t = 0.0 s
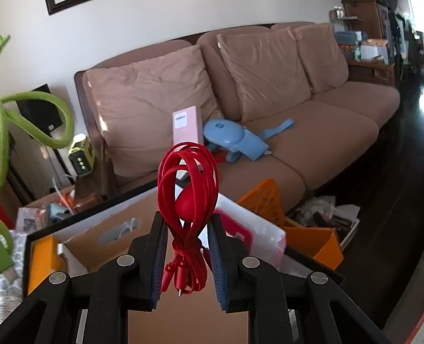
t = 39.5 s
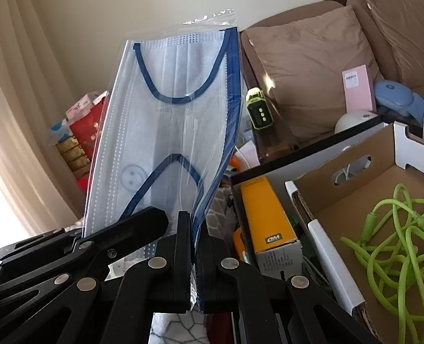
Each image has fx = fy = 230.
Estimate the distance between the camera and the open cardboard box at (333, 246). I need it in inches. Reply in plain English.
From the lens, the open cardboard box at (333, 246) is about 5.7 in away.
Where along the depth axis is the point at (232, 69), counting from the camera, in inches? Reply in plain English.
The point at (232, 69) has a depth from the camera of 5.5 in.
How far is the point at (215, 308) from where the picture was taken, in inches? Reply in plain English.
From the lens, the point at (215, 308) is about 2.6 in away.
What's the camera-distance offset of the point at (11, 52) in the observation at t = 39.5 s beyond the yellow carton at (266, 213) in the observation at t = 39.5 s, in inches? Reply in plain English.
With the yellow carton at (266, 213) in the observation at t = 39.5 s set to zero depth, the point at (11, 52) in the observation at t = 39.5 s sits at 16.1 in.
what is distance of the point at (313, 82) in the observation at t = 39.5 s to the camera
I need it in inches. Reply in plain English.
In camera coordinates, the point at (313, 82) in the observation at t = 39.5 s has a depth of 29.9 in.
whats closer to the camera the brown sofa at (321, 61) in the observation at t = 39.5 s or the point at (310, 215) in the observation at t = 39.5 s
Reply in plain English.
When the brown sofa at (321, 61) in the observation at t = 39.5 s and the point at (310, 215) in the observation at t = 39.5 s are compared by distance to the camera, the closer is the point at (310, 215) in the observation at t = 39.5 s.
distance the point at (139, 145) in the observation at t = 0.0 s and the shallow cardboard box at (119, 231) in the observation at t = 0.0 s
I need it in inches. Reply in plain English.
Measured in 3D, the distance from the point at (139, 145) in the observation at t = 0.0 s to the shallow cardboard box at (119, 231) in the observation at t = 0.0 s is 24.3 in.
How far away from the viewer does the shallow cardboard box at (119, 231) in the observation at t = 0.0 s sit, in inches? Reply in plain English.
The depth of the shallow cardboard box at (119, 231) in the observation at t = 0.0 s is 12.1 in.
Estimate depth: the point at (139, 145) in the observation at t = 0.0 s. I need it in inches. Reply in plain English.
The camera sees the point at (139, 145) in the observation at t = 0.0 s at a depth of 34.3 in.
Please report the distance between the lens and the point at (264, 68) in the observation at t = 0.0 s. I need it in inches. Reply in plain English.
From where the picture was taken, the point at (264, 68) in the observation at t = 0.0 s is about 44.7 in away.
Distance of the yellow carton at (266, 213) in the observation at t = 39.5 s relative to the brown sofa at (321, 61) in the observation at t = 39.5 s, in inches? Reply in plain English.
Going straight from the brown sofa at (321, 61) in the observation at t = 39.5 s to the yellow carton at (266, 213) in the observation at t = 39.5 s covers 31.3 in.
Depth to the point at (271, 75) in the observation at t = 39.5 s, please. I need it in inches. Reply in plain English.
The camera is separated from the point at (271, 75) in the observation at t = 39.5 s by 33.0 in.
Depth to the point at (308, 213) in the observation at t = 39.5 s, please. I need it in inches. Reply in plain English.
The distance from the camera to the point at (308, 213) in the observation at t = 39.5 s is 8.2 in.
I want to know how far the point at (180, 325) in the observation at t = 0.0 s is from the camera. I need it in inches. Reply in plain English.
Relative to the camera, the point at (180, 325) in the observation at t = 0.0 s sits at a depth of 7.8 in.
